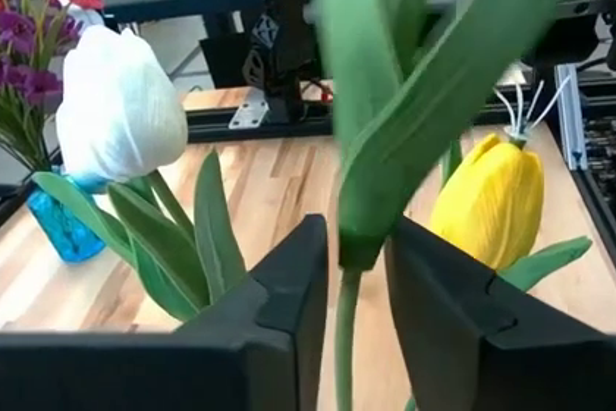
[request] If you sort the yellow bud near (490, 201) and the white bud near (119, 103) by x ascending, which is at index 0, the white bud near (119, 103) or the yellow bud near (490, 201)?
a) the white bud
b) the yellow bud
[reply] a) the white bud
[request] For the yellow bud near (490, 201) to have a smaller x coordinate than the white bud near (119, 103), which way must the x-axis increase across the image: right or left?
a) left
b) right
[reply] a) left
